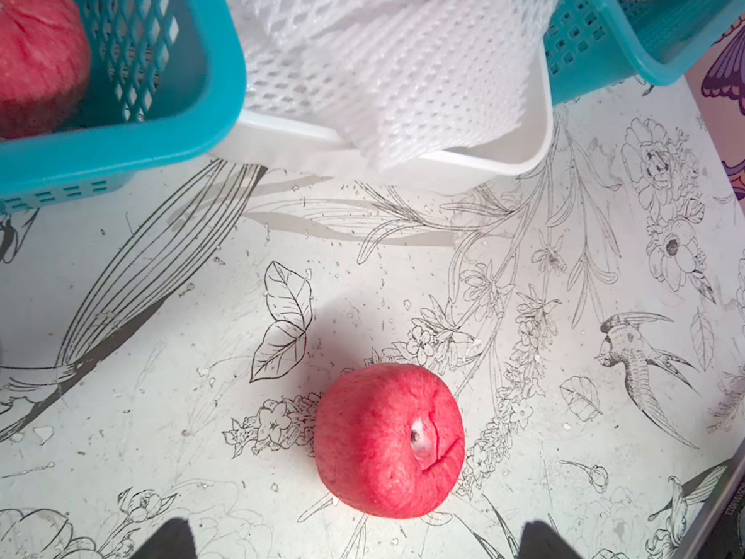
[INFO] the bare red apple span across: 8 centimeters
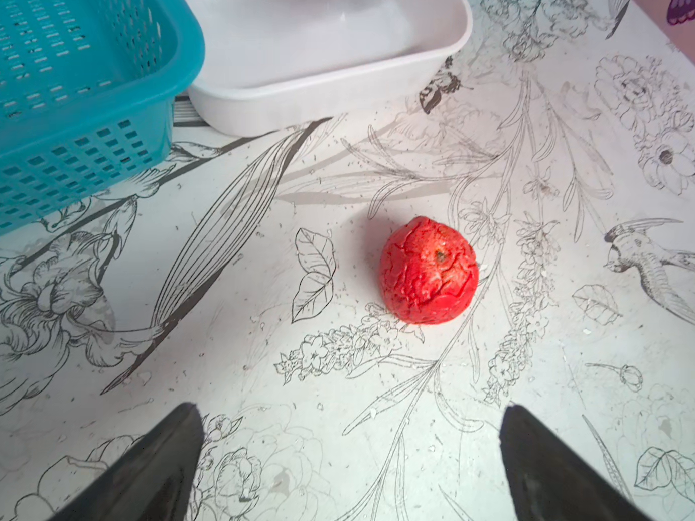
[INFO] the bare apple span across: 6 centimeters
